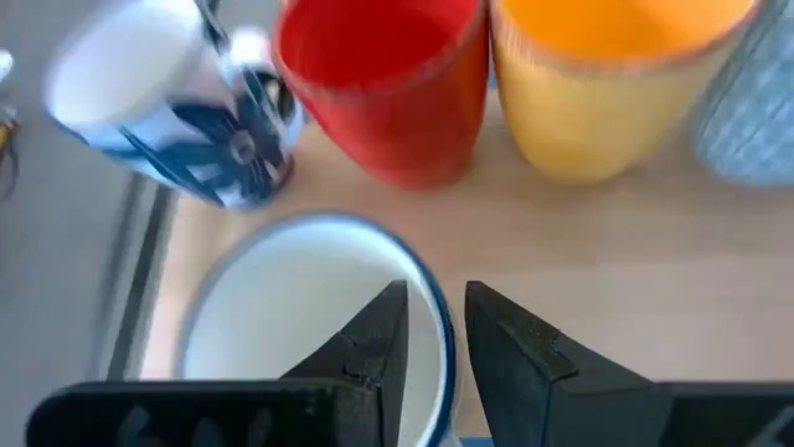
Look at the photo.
Say left or right: where is the gripper relative to the red mug @ 381,61 in the picture? Answer: right
Considering the location of the red mug @ 381,61, what displacement along the camera's left/right, up/down and forward/back would the teal-patterned mug @ 746,126 need to reach it? (in inches) Answer: 6.1 inches left, 1.8 inches up, 1.8 inches forward
